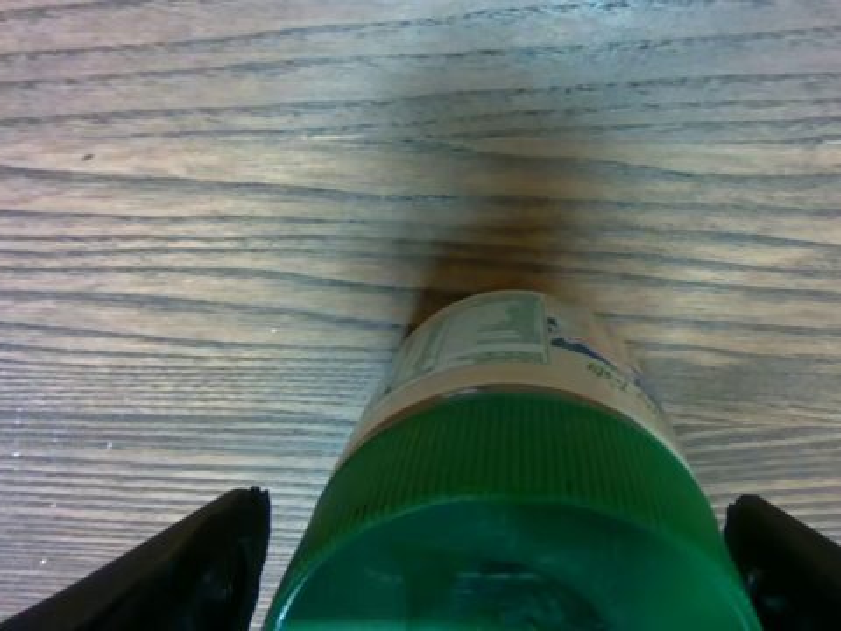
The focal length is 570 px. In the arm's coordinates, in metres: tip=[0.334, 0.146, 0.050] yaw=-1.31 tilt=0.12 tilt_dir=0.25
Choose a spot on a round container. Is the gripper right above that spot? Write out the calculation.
Round container: at (514, 516)
Spot straight below the gripper: (500, 379)
Error right in the image: about 0.002 m
Error up in the image: about 0.017 m (measured parallel to the ground, though from here the point appears below the landing spot)
Image right, in the arm's axes = (cos(yaw), sin(yaw)) = (cos(-1.31), sin(-1.31)) = (0.258, -0.966)
Image up, in the arm's axes = (-sin(yaw), cos(yaw)) = (0.966, 0.258)
Move = error right * image right + error up * image up = 0.002 * (0.258, -0.966) + 0.017 * (0.966, 0.258) = (0.017, 0.002) m
Target = tip + move = (0.334, 0.146) + (0.017, 0.002) = (0.351, 0.148) m
Length of the move = sqrt(0.017^2 + 0.002^2) = 0.017 m
Lined up (within 0.02 m)? 0.017 < 0.02, so yes
